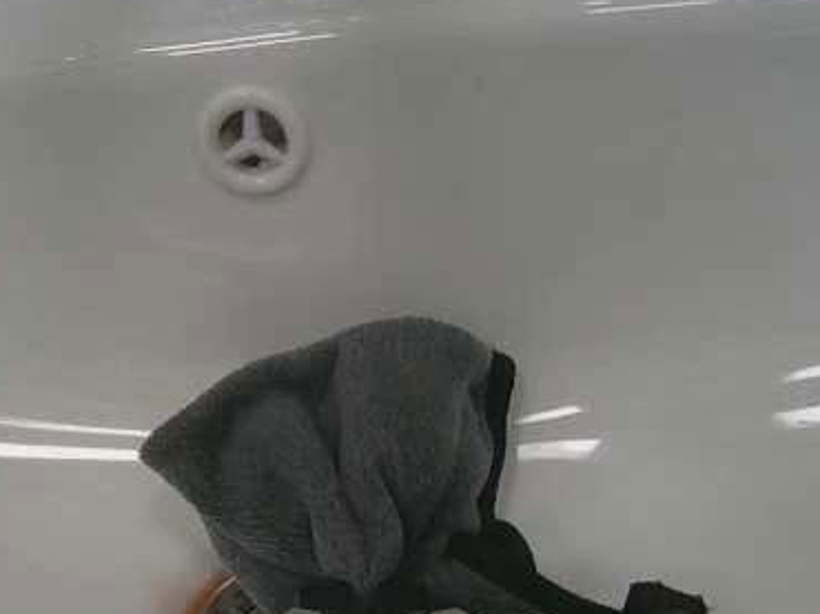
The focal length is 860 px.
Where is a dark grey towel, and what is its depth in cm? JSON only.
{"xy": [275, 482], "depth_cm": 19.5}
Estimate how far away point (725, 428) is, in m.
0.21
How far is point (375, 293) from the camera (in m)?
0.23
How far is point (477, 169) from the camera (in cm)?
21.1
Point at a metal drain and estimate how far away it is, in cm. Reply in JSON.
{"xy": [251, 129], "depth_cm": 21.3}
